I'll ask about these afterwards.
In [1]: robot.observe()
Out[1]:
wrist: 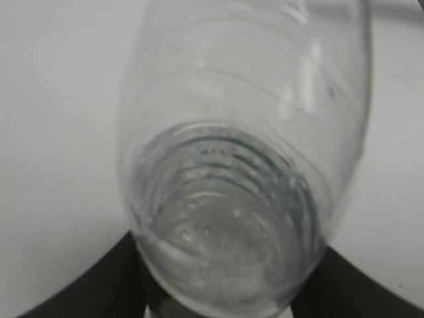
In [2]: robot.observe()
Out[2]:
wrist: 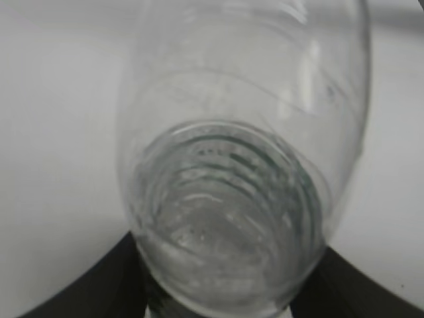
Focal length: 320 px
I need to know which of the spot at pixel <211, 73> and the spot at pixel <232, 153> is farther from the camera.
It's the spot at pixel <211, 73>.
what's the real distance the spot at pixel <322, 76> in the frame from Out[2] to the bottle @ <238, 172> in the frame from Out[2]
Estimated: 16.7 cm.
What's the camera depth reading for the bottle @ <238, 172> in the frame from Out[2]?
About 19.8 cm.
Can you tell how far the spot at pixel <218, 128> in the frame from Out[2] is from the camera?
Looks like 23.4 cm.
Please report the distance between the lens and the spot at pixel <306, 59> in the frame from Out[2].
Looks like 33.1 cm.
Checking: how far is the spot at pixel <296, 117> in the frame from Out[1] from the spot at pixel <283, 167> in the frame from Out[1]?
Straight line: 6.6 cm.
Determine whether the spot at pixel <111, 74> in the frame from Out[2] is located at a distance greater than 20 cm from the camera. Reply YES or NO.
YES
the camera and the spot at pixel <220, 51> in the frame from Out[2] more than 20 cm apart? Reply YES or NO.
YES
